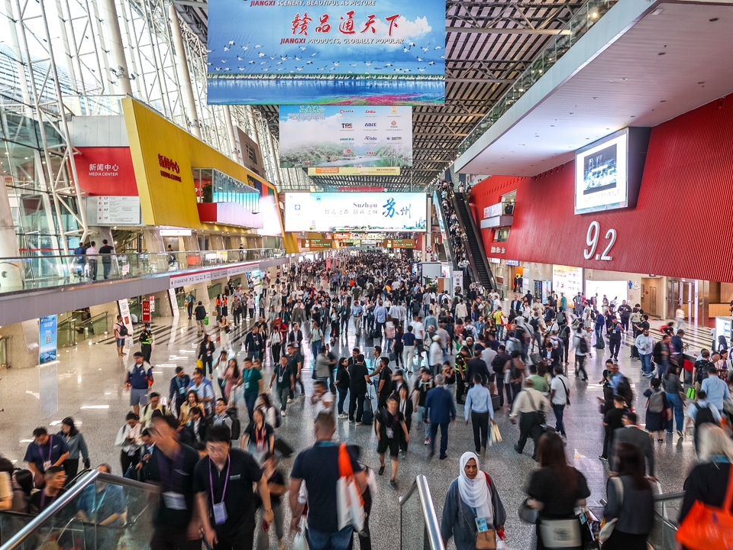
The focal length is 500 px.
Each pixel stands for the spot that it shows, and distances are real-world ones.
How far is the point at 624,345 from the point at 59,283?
1588cm

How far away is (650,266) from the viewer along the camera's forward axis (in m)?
14.6

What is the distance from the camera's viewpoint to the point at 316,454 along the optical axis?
332 cm

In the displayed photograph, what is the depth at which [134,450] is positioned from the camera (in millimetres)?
5284

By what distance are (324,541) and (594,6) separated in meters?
10.9

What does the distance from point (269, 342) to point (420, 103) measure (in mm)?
7588

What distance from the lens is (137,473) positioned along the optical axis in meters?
4.94

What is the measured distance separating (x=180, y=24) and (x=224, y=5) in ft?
64.9

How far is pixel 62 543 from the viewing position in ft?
10.6

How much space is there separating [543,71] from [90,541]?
13406 mm

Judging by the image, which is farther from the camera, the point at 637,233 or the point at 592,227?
the point at 592,227

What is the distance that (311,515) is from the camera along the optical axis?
328cm

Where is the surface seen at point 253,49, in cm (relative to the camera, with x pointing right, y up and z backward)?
(-220, 437, -968)

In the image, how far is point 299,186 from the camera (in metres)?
67.1

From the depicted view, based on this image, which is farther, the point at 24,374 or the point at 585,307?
the point at 585,307

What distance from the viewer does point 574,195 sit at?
19.7 meters

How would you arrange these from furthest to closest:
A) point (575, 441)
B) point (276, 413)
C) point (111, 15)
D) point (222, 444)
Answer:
point (111, 15) > point (575, 441) > point (276, 413) > point (222, 444)

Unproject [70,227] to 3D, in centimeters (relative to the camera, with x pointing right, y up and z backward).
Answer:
(-1085, 175, -1806)

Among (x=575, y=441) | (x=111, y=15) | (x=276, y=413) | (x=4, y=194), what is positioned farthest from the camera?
(x=111, y=15)

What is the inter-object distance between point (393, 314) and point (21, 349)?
407 inches

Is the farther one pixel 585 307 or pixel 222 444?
pixel 585 307

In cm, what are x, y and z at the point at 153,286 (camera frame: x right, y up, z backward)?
(-665, -34, -1549)

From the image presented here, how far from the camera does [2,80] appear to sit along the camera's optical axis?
1665 cm
